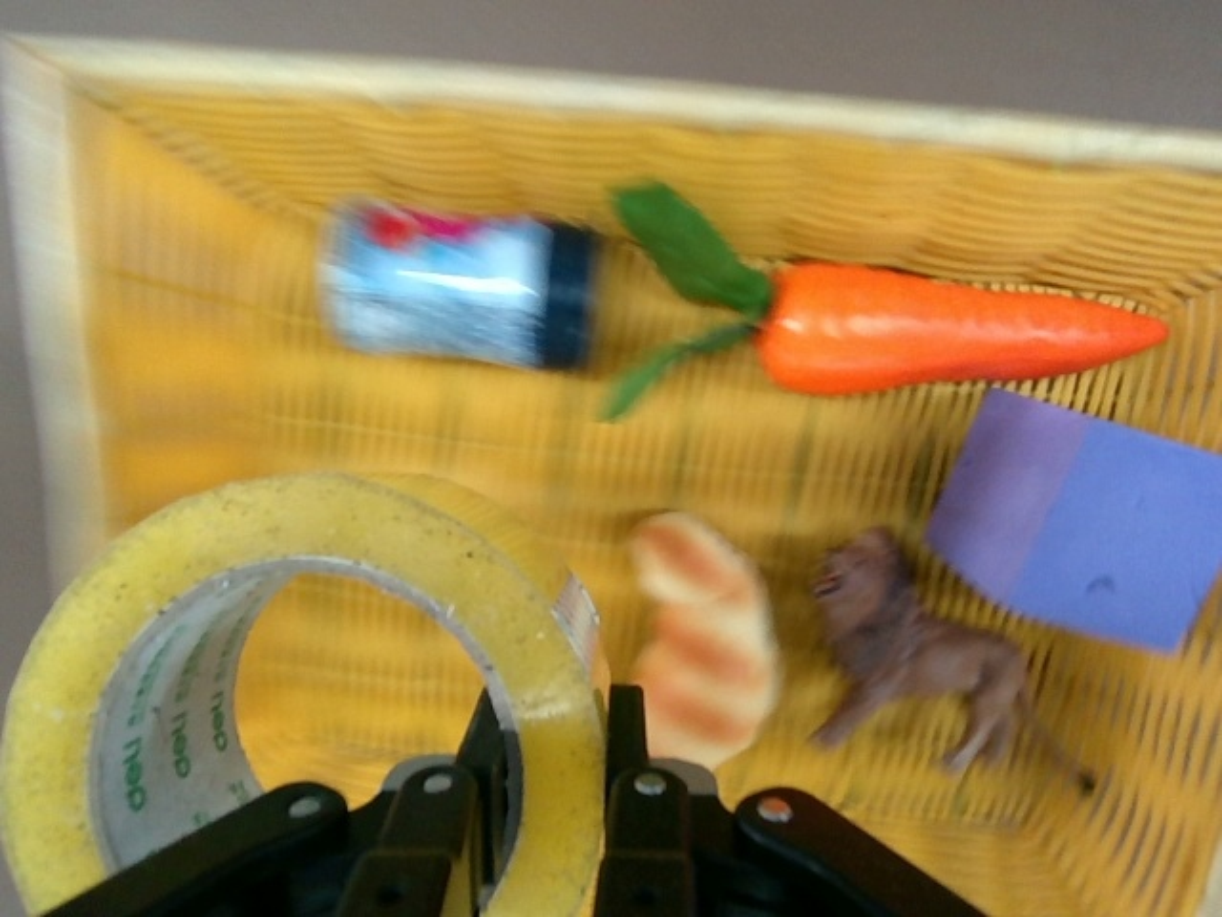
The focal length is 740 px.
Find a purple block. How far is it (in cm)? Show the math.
Position in the image: (1083, 520)
Endpoints: (1051, 623), (1112, 422)
Size in pixels = √((1112 - 1051)² + (623 - 422)²) = 210 px
True size ≈ 6.2 cm
Distance = focal length × true size / size in pixels = 740 × 6.2 / 210 = 21.8 cm
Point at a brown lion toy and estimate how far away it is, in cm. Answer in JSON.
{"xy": [892, 650], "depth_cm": 25.7}
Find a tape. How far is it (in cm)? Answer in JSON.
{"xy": [121, 753], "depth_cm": 14.8}
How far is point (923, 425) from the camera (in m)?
0.27
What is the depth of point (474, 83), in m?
0.19
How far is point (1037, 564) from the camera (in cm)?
22.0
